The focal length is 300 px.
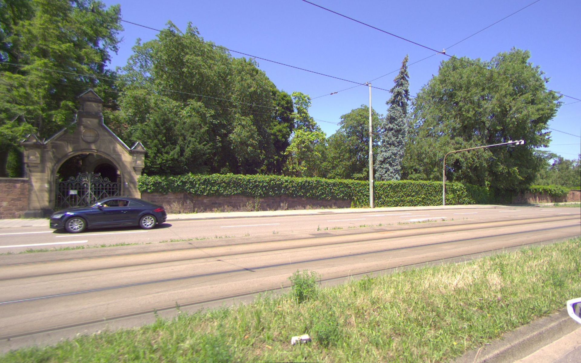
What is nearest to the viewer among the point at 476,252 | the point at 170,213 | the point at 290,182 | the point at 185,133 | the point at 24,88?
the point at 476,252

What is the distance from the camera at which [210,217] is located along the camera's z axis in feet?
52.8

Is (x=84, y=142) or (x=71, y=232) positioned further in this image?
(x=84, y=142)

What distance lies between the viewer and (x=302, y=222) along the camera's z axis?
1458 cm

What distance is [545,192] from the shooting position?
45512 mm

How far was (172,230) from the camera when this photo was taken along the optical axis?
11662 mm

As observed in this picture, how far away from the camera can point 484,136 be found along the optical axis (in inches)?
1319

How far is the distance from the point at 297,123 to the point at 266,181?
24780 millimetres

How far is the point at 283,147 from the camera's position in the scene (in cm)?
4140

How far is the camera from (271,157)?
39.9m

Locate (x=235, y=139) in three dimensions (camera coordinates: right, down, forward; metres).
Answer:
(-4.26, -3.17, 22.16)

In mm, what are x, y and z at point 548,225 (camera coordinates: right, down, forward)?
(11531, 1830, 13452)

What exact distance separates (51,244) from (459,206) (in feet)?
96.5

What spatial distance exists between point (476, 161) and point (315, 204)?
68.7 ft

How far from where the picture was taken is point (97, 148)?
53.8ft

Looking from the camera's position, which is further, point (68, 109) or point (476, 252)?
point (68, 109)

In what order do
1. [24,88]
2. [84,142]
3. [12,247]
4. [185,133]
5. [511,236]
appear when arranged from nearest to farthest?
[12,247] → [511,236] → [24,88] → [84,142] → [185,133]

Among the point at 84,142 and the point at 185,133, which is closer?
the point at 84,142

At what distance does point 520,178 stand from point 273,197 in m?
34.7

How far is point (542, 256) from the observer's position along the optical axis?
19.3ft

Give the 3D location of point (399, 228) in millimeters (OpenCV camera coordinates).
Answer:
(4507, 1805, 12580)

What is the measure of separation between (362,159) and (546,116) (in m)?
19.7

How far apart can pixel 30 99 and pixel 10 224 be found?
5982 mm
